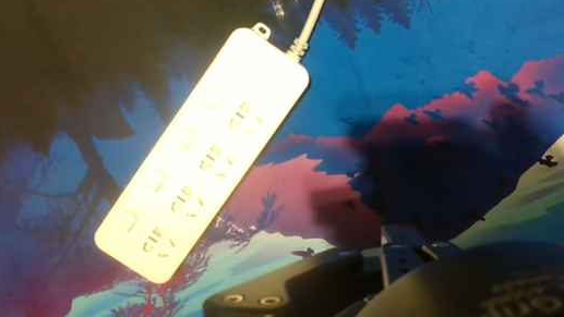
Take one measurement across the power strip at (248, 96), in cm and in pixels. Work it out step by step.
True span ≈ 7.4 cm
Edge pixels: (208, 68), (283, 121)
Apparent span = √((283 − 208)² + (121 − 68)²) = 92 px
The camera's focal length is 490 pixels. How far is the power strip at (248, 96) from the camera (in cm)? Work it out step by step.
Distance = focal length × true span / apparent span = 490 × 7.4 / 92 = 39.4 cm
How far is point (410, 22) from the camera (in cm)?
41.1
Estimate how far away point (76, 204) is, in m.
0.433
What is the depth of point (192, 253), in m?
0.443
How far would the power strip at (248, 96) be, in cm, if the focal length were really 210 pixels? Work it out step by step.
Distance = focal length × true span / apparent span = 210 × 7.4 / 92 = 16.9 cm
